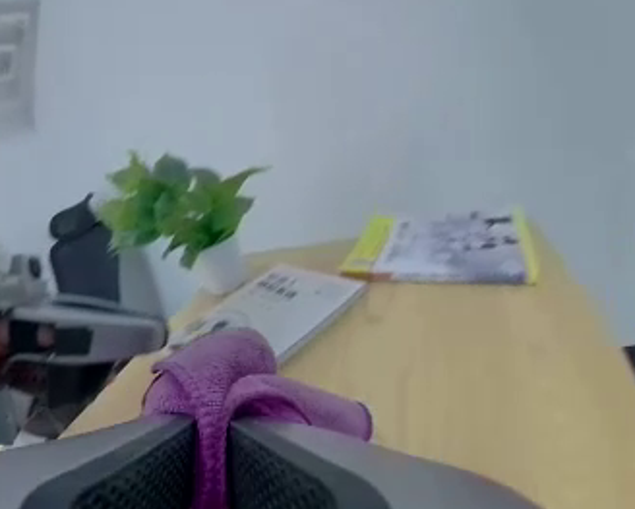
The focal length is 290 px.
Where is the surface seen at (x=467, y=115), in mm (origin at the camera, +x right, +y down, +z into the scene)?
(398, -350, 733)

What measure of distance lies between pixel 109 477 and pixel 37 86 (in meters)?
1.825

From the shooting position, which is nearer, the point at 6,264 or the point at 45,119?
the point at 6,264

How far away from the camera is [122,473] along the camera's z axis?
4.8cm

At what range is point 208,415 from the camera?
8.6cm

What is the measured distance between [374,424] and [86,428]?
0.354 meters

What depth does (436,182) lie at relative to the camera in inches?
32.79

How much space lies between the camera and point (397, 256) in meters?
0.458

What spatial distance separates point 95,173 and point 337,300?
131.9 centimetres

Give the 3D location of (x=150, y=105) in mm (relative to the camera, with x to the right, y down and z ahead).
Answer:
(-566, -562, 880)

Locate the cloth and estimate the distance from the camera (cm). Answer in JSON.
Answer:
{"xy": [227, 370], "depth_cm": 10.4}

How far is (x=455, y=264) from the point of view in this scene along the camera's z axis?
40.3 cm

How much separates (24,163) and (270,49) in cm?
143.8

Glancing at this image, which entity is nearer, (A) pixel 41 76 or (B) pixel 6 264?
(B) pixel 6 264

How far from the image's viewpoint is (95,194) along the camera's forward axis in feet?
3.689

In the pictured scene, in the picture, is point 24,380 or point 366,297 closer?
point 24,380

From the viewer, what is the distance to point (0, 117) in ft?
2.948

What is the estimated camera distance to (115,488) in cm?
4.5
